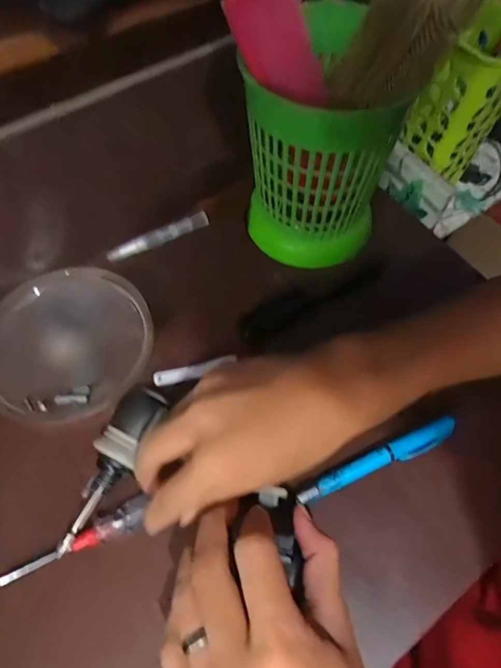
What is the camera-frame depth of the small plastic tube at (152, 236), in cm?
36.6
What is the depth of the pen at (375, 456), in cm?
27.8
